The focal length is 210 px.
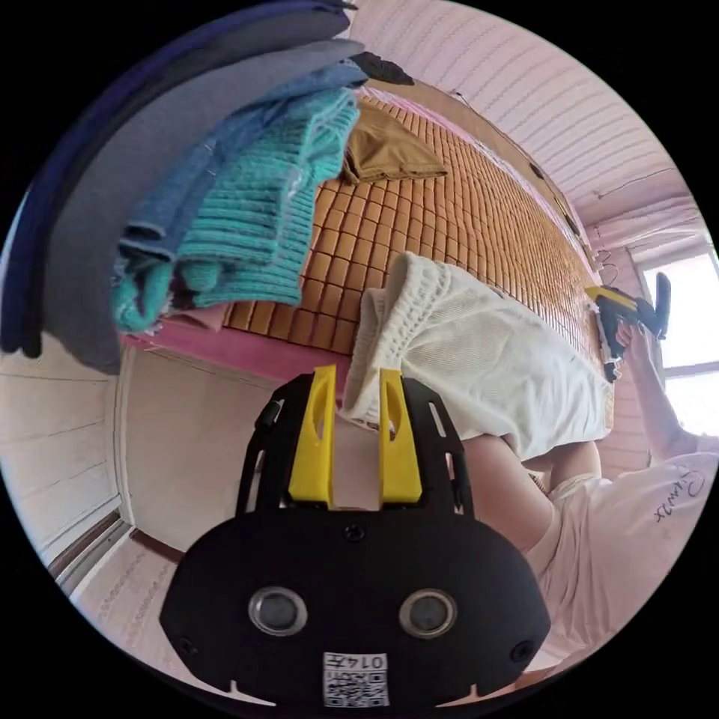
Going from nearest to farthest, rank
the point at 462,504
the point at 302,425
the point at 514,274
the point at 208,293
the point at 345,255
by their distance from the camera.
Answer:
the point at 462,504 < the point at 302,425 < the point at 208,293 < the point at 345,255 < the point at 514,274

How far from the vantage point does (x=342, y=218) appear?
0.845 feet

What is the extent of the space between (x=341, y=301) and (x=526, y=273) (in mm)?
481

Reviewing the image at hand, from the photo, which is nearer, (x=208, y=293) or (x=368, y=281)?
(x=208, y=293)

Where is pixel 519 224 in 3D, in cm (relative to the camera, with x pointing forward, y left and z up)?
(43.2, -47.1, 42.4)

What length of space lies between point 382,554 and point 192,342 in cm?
27.1

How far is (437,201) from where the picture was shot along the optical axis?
0.32 meters

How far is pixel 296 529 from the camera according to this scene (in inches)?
1.78

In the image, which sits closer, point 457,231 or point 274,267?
point 274,267

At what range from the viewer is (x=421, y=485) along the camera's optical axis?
0.06 m

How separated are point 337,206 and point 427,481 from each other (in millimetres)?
339

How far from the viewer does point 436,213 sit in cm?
31.3

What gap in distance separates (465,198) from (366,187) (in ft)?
0.85

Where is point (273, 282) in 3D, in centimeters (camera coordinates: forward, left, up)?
(15.9, 7.3, 7.0)

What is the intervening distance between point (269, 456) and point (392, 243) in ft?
1.01

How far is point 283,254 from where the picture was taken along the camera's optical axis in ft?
0.52

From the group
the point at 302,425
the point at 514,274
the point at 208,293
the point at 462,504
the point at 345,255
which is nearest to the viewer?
the point at 462,504

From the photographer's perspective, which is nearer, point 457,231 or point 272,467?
point 272,467

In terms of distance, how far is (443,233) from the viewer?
1.009ft

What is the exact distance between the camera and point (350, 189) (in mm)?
262

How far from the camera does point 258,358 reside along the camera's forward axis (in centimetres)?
22.5

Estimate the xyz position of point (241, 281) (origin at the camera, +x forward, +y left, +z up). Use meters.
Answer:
(0.142, 0.094, 0.067)
